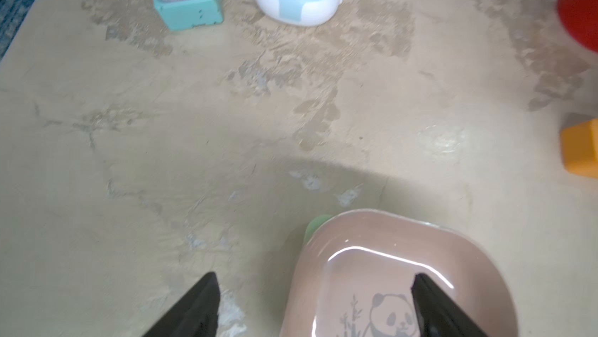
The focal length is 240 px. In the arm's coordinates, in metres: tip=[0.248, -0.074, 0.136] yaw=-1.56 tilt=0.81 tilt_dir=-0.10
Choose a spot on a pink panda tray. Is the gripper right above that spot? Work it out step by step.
Pink panda tray: pixel (395, 257)
Where the gripper would land: (304, 259)
Error right in the picture ≈ 0.076 m
Error up in the picture ≈ 0.001 m
Picture right, in the arm's axes = (cos(yaw), sin(yaw)) = (cos(-1.56), sin(-1.56)) = (0.011, -1.000)
Picture up, in the arm's axes = (-sin(yaw), cos(yaw)) = (1.000, 0.011)
Move = error right * picture right + error up * picture up = 0.076 * (0.011, -1.000) + 0.001 * (1.000, 0.011) = (0.002, -0.076) m
New position = tip + move = (0.248, -0.074) + (0.002, -0.076) = (0.250, -0.150) m
Length of the move = sqrt(0.002^2 + (-0.076)^2) = 0.076 m
Lined up (within 0.02 m)? 0.076 >= 0.02, so no
